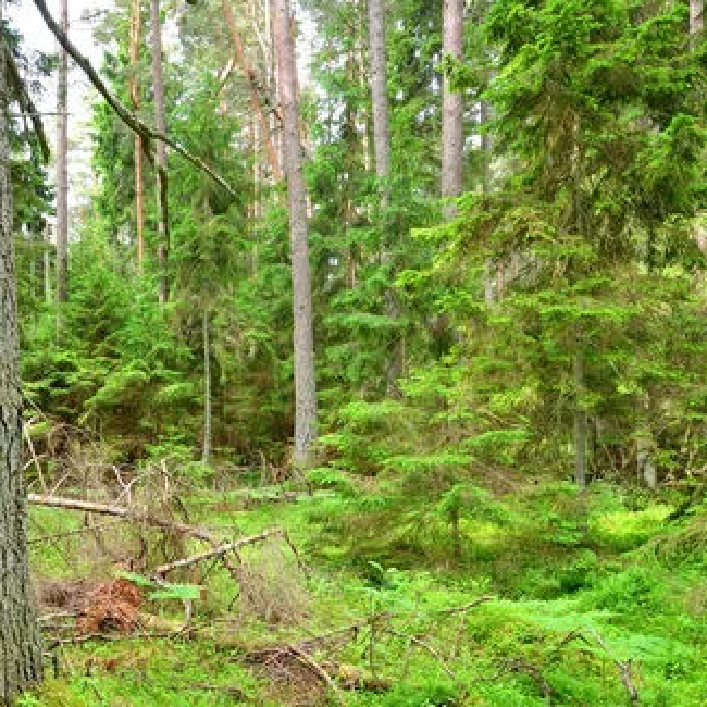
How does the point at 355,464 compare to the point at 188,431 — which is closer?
the point at 355,464

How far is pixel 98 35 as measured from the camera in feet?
75.5

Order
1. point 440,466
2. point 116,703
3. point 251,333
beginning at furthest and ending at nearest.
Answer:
point 251,333
point 440,466
point 116,703

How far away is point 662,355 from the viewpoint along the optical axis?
7.66m

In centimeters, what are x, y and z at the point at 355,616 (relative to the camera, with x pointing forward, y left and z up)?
(505, -1, -195)

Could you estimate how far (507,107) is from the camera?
27.0 feet

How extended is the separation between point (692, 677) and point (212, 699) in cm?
296

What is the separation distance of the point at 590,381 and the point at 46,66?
1183 cm

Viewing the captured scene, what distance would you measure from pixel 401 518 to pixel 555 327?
94.1 inches

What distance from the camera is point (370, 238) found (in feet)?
44.3

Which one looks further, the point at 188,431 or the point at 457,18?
the point at 188,431

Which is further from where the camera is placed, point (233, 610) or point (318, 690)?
point (233, 610)

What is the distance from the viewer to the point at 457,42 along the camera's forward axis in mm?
13108

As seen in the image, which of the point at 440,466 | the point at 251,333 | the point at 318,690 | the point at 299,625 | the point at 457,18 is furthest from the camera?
the point at 251,333

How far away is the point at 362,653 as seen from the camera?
14.1 ft

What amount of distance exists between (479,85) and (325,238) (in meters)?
7.41

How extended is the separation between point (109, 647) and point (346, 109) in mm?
14782

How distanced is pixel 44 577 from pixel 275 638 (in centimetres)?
198

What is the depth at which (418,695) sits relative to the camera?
3.70 meters

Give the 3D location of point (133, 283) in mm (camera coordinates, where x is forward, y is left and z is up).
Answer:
(17063, 5434, 1663)

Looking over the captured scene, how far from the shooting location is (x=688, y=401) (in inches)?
303

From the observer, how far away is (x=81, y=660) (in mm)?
3732

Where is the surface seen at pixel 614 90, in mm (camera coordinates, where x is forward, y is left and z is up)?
(8032, -2570, 2600)
